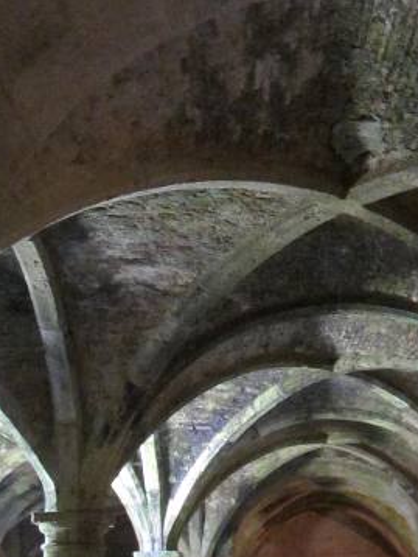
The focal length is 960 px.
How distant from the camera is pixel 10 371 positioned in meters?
8.86

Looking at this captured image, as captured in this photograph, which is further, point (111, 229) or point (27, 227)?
point (111, 229)

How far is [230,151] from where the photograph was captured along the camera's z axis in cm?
578

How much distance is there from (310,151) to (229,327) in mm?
3402

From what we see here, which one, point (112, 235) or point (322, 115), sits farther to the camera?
point (112, 235)

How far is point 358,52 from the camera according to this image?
17.4 ft

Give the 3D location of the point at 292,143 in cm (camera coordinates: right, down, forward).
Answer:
(54, -86, 614)

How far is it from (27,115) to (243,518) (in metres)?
16.3

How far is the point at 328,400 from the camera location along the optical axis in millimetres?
14700

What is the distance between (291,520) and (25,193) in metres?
23.4

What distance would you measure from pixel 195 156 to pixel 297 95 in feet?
2.37

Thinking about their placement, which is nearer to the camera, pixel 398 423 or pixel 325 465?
pixel 398 423

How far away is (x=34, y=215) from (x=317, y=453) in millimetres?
15469

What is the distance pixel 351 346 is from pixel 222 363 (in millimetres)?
1710

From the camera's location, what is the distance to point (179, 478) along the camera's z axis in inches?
555

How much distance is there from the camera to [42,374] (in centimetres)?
890

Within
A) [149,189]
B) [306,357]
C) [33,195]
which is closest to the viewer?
[33,195]

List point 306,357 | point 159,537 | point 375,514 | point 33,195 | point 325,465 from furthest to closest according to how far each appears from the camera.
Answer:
point 375,514 → point 325,465 → point 159,537 → point 306,357 → point 33,195

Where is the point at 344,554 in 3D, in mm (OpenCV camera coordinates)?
(3690, 7530, 25817)

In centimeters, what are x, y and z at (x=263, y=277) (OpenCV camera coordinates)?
(52, -1, 908)

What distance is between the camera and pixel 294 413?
15.0 m

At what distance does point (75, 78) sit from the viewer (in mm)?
3816

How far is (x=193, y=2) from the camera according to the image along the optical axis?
12.8 ft
